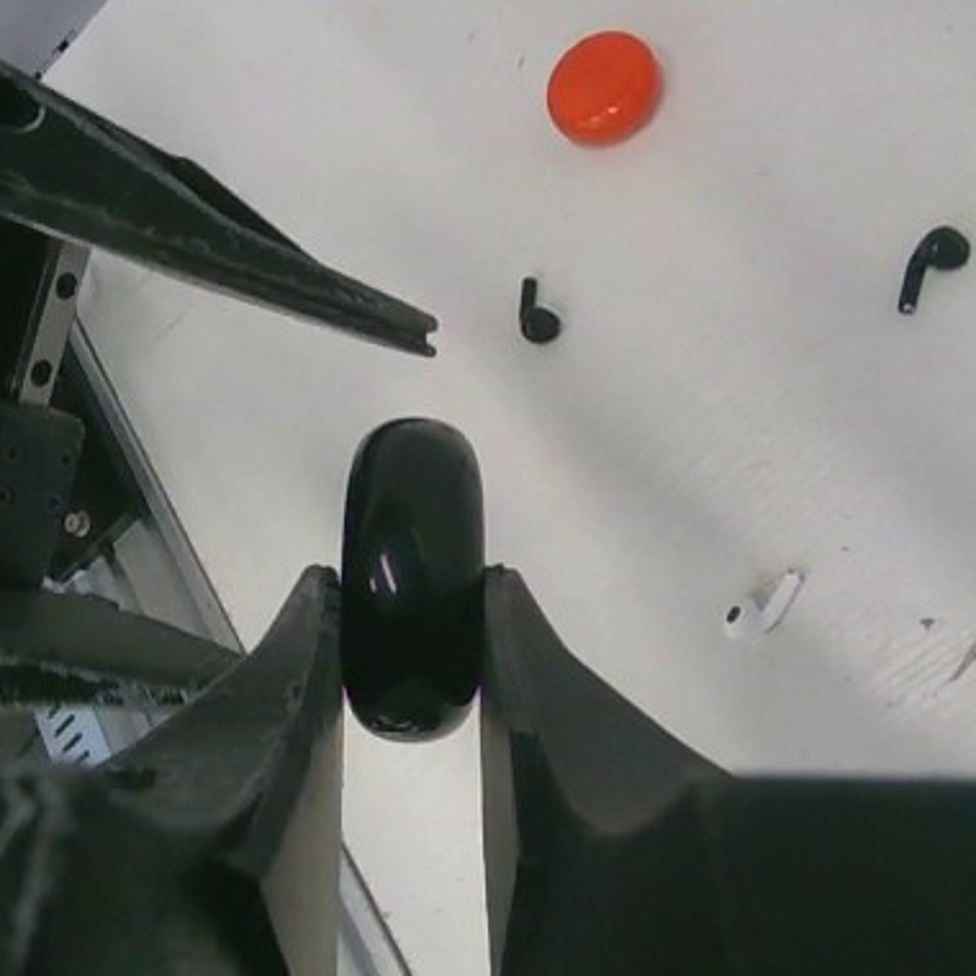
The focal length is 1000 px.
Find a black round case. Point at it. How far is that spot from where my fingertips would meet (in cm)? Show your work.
Where the fingertips would meet: at (418, 585), depth: about 14.9 cm
Black round case: at (414, 563), depth: about 13.1 cm
Forward = object depth - fingertip depth = 13.1 - 14.9 = -1.8 cm
Right of the fingertips: about 0.0 cm
Down from the fingertips: about -0.5 cm
Straight-line distance = sqrt(forward^2 + right^2 + down^2) = sqrt((-1.8)^2 + 0.0^2 + (-0.5)^2) = 1.9 cm
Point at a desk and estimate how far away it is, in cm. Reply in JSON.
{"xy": [810, 75], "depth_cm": 39.7}
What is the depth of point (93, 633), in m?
0.186
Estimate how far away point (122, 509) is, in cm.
51.4
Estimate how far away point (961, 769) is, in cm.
31.6
